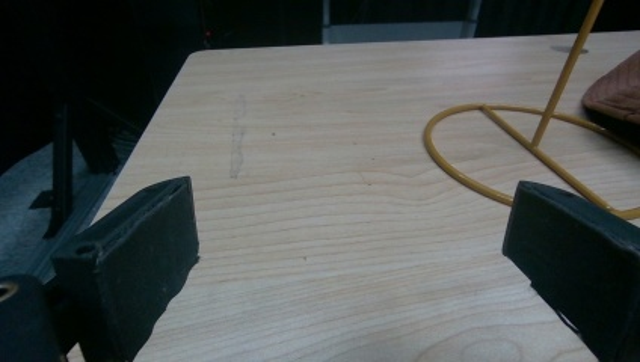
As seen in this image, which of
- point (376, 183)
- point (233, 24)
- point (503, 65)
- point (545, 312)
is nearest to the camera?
point (545, 312)

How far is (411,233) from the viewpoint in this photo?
183 mm

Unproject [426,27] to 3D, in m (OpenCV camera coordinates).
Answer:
(0.573, -0.828, 1.758)

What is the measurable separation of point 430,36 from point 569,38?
4.559ft

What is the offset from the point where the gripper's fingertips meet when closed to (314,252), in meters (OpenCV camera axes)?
(-0.012, 0.030, 0.058)

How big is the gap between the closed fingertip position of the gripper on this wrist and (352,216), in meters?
0.083

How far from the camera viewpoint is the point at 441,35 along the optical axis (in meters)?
1.789

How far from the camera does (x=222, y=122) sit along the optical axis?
0.967 feet

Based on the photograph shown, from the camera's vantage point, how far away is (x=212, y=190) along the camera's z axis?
21.5 cm

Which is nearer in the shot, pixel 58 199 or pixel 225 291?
pixel 225 291

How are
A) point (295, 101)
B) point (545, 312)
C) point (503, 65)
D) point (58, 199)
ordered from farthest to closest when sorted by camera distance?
point (58, 199)
point (503, 65)
point (295, 101)
point (545, 312)

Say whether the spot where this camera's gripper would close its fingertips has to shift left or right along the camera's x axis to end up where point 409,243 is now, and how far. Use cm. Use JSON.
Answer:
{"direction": "right", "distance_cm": 3.9}

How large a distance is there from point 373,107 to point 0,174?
130.9 centimetres

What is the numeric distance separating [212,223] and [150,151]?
0.110 m

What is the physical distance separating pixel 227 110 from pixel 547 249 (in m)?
0.291

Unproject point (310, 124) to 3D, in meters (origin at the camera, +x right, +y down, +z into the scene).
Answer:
(-0.009, -0.051, 0.291)

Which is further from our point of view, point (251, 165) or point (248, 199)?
point (251, 165)

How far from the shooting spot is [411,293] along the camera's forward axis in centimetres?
15.2

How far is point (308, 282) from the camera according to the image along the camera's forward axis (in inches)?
6.18

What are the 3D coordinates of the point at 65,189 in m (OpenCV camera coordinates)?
(-0.759, 0.024, 0.969)

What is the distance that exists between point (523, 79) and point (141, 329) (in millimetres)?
443

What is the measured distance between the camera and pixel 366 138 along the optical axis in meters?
0.270

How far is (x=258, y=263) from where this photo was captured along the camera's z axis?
16.7 cm

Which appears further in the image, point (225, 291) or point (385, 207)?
point (385, 207)

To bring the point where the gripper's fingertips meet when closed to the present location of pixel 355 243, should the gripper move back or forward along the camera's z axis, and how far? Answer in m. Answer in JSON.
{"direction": "forward", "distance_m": 0.063}

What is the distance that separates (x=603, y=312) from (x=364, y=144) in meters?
0.207

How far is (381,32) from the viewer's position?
173.3 centimetres
